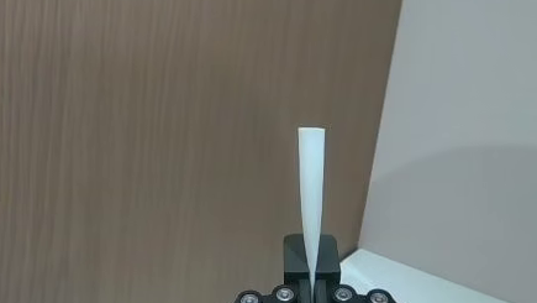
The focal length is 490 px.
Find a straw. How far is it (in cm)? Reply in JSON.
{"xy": [310, 204], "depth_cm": 16.0}
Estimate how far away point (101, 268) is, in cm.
35.6
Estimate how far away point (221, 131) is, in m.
0.436
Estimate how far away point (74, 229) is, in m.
0.326
